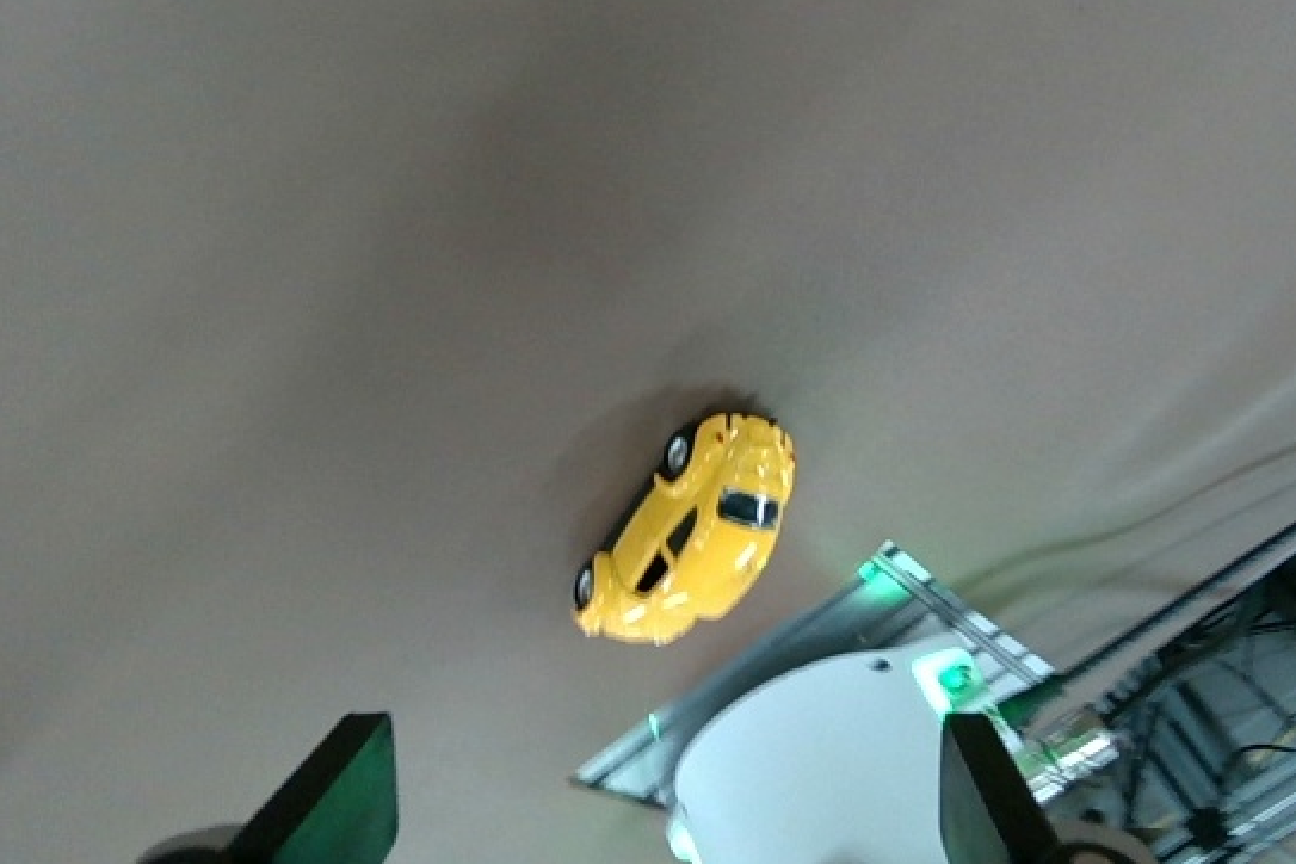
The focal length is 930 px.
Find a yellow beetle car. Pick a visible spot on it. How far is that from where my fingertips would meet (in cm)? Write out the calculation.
Where the fingertips would meet: pixel (670, 730), depth ≈ 16.4 cm
Yellow beetle car: pixel (690, 547), depth ≈ 31.3 cm
Forward = object depth - fingertip depth = 31.3 - 16.4 = 14.9 cm
Right of the fingertips ≈ -0.2 cm
Down from the fingertips ≈ -0.6 cm
Distance = √(forward² + right² + down²) = √(14.9² + (-0.2)² + (-0.6)²) = 14.9 cm
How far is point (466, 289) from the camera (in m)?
0.269
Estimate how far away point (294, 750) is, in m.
0.364
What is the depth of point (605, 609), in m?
0.338
